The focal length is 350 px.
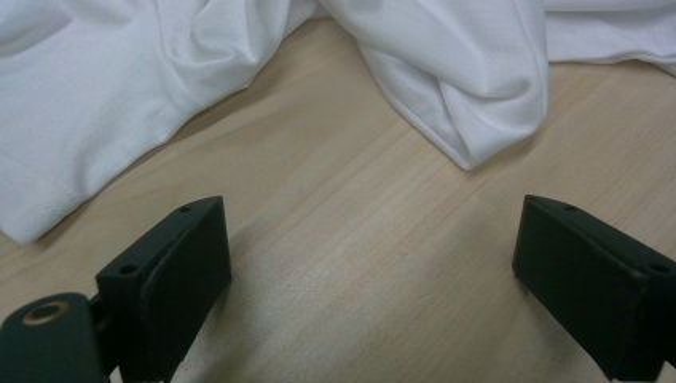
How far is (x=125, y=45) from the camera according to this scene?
0.141m

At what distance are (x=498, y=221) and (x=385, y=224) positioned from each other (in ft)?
0.119

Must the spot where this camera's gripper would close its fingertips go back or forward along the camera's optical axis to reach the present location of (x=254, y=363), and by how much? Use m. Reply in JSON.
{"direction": "back", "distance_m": 0.022}

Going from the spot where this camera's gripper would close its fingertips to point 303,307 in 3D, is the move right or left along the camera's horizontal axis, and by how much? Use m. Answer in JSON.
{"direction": "left", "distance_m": 0.019}

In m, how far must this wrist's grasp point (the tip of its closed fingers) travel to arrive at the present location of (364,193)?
0.007

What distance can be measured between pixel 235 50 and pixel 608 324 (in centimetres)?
13.5

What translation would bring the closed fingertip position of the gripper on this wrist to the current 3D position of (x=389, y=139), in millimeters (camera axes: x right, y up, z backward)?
(9, 26, -12)

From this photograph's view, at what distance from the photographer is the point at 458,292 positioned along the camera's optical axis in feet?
0.327

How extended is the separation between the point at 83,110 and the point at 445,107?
0.132 m

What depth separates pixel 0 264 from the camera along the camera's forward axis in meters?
0.103

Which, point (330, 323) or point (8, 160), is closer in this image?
point (330, 323)

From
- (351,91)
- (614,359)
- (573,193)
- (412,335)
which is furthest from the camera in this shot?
(351,91)

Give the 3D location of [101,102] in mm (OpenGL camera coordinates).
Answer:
(-87, 33, -126)

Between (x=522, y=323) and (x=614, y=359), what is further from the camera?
(x=522, y=323)

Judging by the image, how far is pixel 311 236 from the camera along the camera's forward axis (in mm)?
108

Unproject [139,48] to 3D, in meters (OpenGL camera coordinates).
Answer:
(-0.080, 0.057, -0.138)

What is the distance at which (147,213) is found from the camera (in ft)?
0.365

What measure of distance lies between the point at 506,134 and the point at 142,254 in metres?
0.112

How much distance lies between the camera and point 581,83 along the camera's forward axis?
139mm

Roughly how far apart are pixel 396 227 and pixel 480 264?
0.090 ft

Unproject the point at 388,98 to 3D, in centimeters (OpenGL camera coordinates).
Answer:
(1.9, 3.6, -13.4)

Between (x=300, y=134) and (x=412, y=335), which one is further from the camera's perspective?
(x=300, y=134)

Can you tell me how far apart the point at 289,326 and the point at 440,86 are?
0.314 feet

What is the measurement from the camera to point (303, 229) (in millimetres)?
109

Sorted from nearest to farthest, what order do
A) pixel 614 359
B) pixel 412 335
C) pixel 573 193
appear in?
pixel 614 359
pixel 412 335
pixel 573 193

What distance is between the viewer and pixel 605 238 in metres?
0.068

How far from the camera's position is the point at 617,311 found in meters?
0.063
